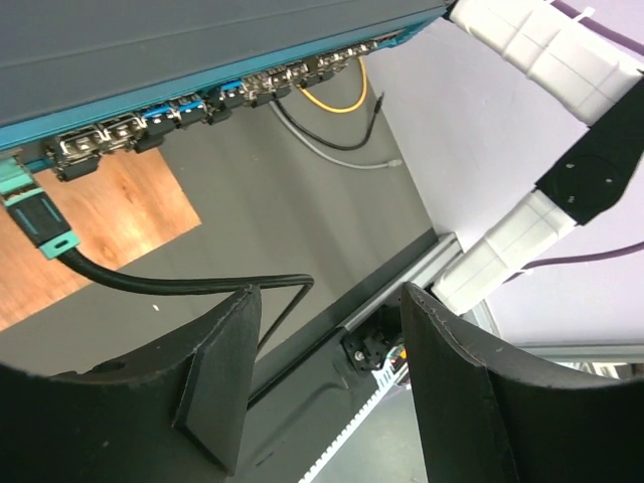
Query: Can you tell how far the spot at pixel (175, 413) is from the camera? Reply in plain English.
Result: Somewhere near 7.0 centimeters.
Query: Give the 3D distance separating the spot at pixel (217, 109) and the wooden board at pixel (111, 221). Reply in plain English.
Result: Around 29.0 centimeters, point to point.
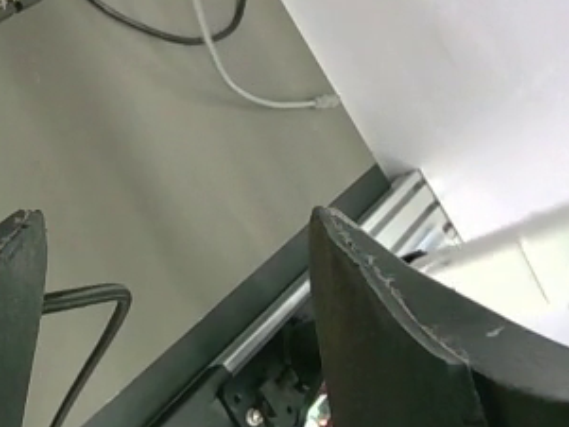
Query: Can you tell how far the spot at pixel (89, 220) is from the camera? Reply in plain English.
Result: Somewhere near 57.2 centimeters.
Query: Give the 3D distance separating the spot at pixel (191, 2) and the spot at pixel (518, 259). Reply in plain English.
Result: Around 40.3 centimeters, point to point.
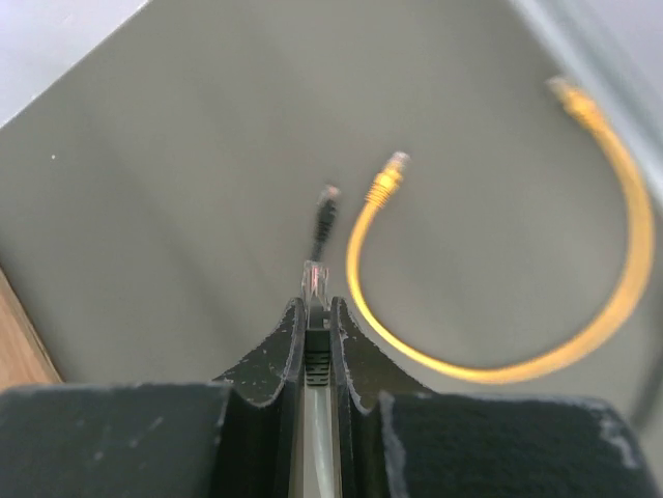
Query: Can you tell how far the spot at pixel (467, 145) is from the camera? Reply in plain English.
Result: Somewhere near 29.2 centimeters.
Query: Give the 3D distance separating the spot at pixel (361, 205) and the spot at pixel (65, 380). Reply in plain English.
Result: Around 31.1 centimeters, point to point.
